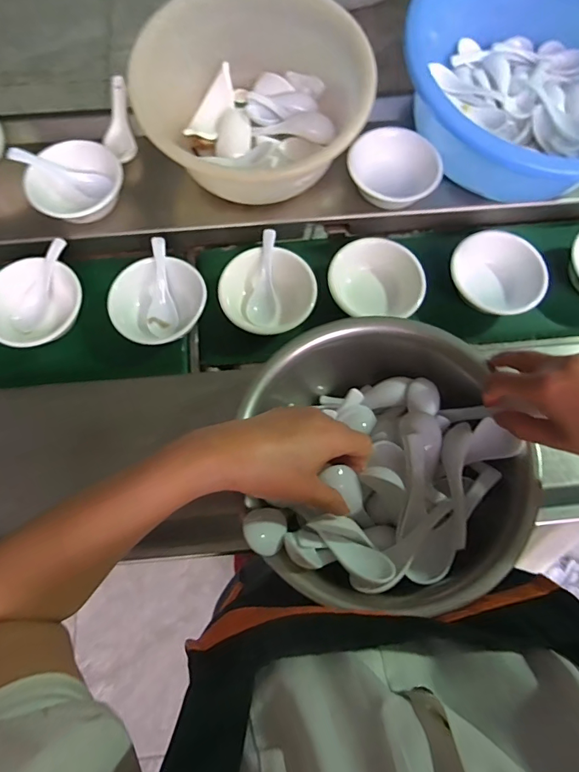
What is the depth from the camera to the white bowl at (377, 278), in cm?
54.4
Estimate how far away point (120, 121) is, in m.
0.56
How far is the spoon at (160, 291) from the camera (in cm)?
53.2
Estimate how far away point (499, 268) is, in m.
0.53
